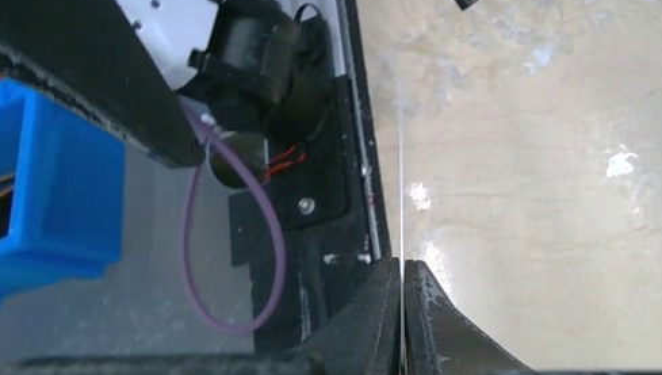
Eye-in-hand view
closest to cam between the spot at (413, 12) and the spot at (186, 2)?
spot at (186, 2)

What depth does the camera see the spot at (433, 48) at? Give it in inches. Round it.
20

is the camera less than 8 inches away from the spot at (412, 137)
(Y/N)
N

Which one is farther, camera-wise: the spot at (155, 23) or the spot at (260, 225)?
spot at (260, 225)

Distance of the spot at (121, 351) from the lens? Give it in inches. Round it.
22

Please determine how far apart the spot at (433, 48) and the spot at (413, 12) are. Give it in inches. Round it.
2

